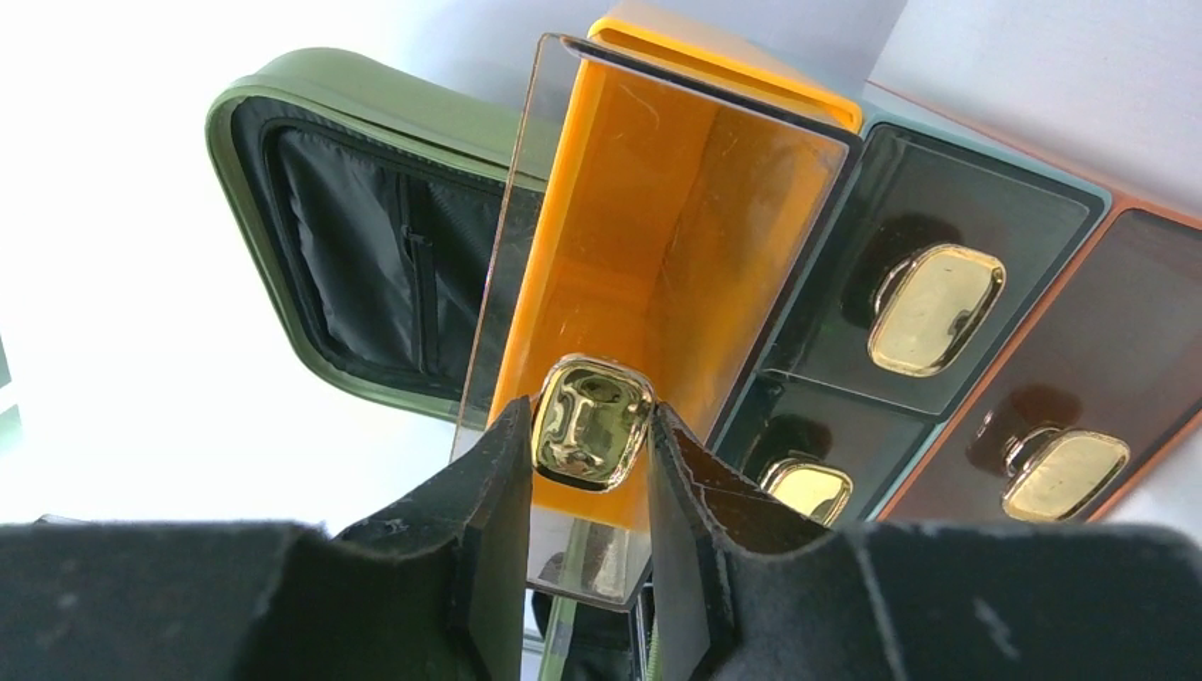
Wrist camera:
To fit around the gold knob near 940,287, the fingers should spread 1.1 inches.
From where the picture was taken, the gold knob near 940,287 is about 6.4 inches away.
